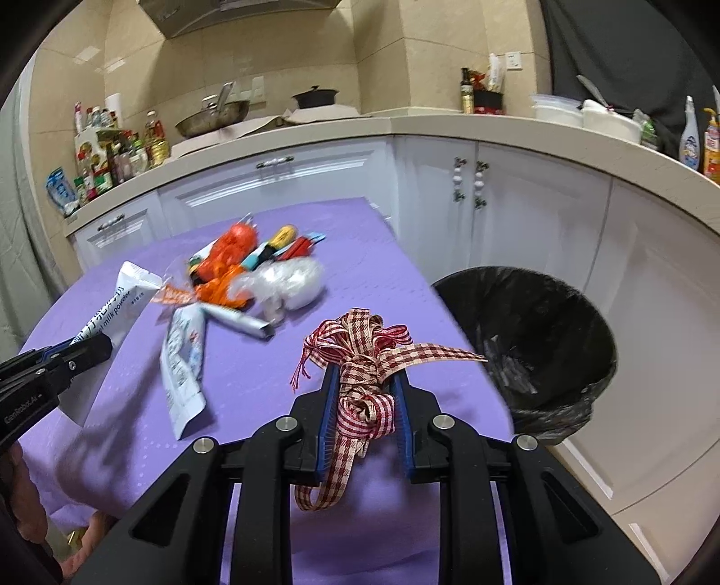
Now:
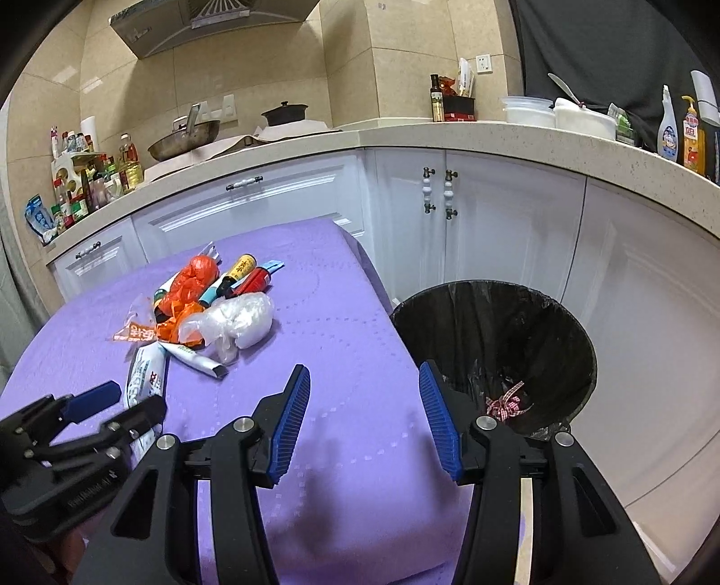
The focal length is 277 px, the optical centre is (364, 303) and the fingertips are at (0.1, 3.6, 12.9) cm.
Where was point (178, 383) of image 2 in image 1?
[219, 343]
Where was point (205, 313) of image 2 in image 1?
[256, 273]
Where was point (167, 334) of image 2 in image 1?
[207, 295]
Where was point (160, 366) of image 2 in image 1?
[199, 326]
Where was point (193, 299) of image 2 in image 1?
[234, 263]
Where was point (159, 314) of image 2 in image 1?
[195, 278]
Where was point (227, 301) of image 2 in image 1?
[276, 264]
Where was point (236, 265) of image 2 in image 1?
[278, 234]
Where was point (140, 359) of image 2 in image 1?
[179, 319]
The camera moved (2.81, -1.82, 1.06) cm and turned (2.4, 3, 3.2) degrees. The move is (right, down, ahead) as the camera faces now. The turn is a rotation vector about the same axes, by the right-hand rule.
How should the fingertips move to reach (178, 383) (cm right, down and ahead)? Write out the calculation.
In image 1: (219, 343)
Lens distortion: too large to triangulate
Depth ≈ 18.9 cm
Right of the camera ≈ -15.8 cm
Down from the camera ≈ 6.8 cm
Offset = (right, down, depth) - fingertips = (-15.8, 6.8, 18.9) - (0.1, 3.6, 12.9) = (-15.9, 3.2, 6.0) cm
If I closed now, would that point be between the fingertips? no
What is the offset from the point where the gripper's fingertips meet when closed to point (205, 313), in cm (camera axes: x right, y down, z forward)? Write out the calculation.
In image 1: (256, 273)
Lens distortion: too large to triangulate
Depth ≈ 18.9 cm
Right of the camera ≈ -12.3 cm
Down from the camera ≈ 0.8 cm
Offset = (right, down, depth) - fingertips = (-12.3, 0.8, 18.9) - (0.1, 3.6, 12.9) = (-12.4, -2.8, 6.0) cm
If I closed now, would that point be between the fingertips? no
